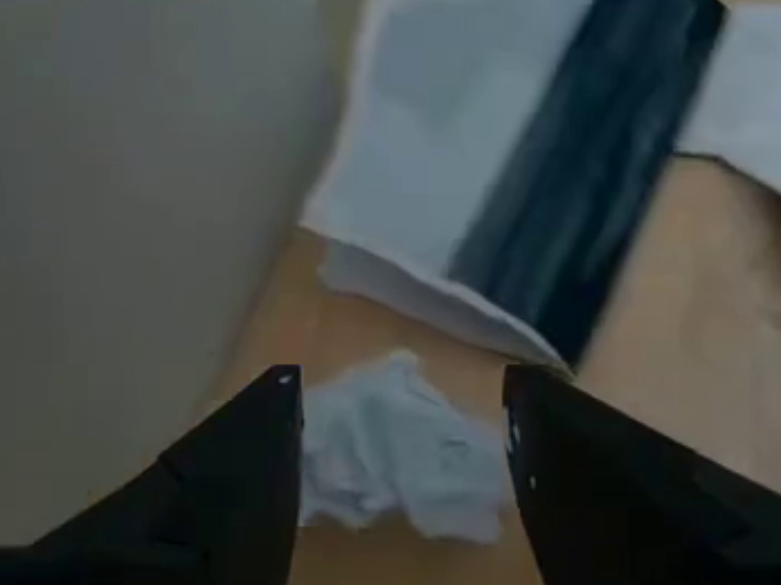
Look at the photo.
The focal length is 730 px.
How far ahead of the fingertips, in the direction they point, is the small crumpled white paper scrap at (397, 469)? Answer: ~0.5 centimetres
